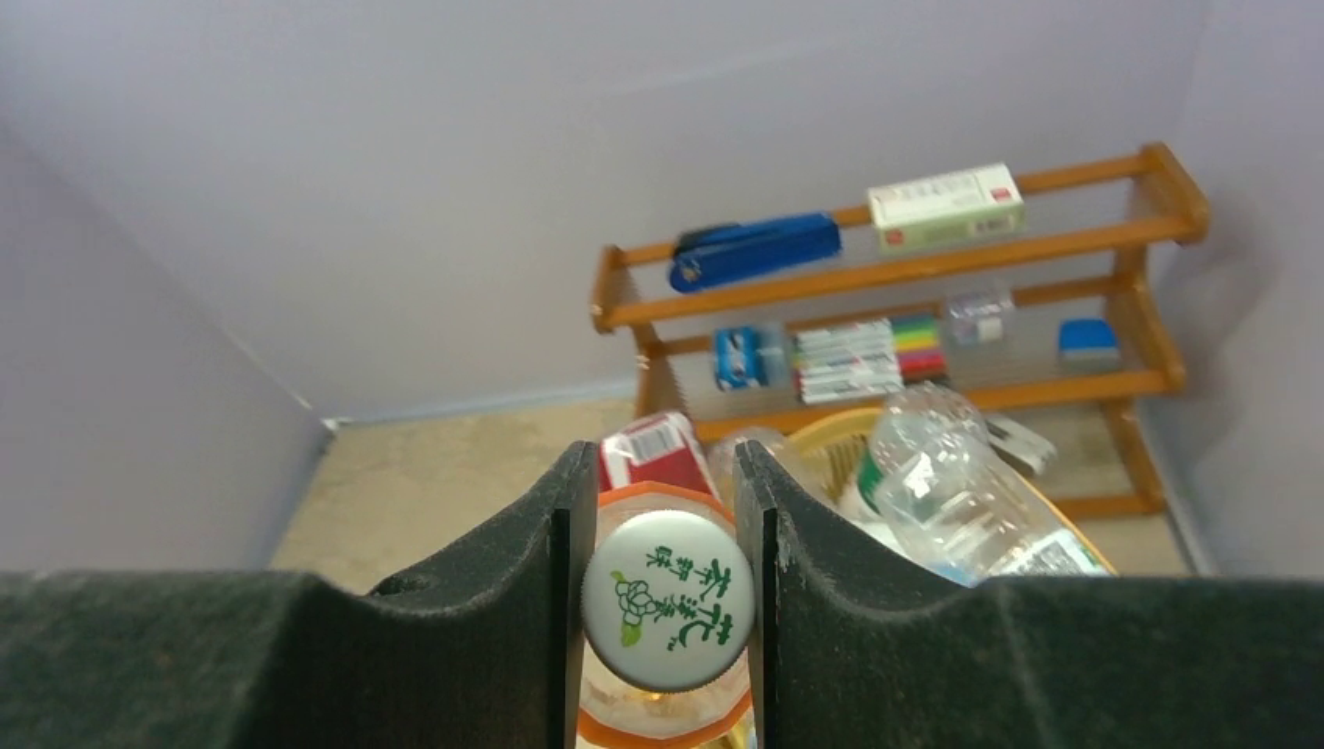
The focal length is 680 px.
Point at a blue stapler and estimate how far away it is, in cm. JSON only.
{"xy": [728, 253], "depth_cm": 59.5}
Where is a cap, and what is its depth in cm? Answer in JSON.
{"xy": [669, 578], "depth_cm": 10.6}
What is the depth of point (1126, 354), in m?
0.594
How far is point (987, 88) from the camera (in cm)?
60.4
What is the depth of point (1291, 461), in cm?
54.1
